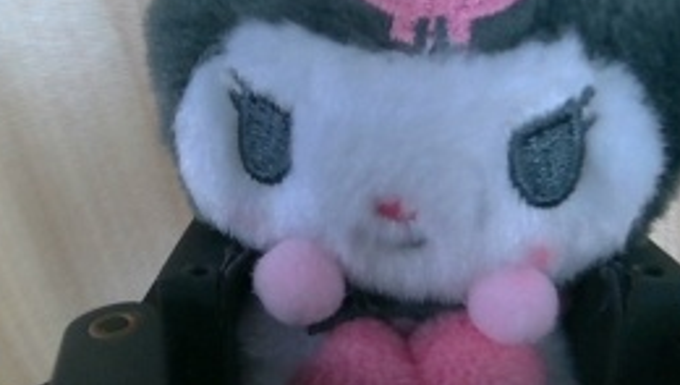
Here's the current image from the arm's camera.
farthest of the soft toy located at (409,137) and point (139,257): point (139,257)
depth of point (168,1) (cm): 6.2
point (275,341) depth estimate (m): 0.072
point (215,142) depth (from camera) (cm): 6.5
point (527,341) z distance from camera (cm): 6.6
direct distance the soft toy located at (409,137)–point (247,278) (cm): 2.9
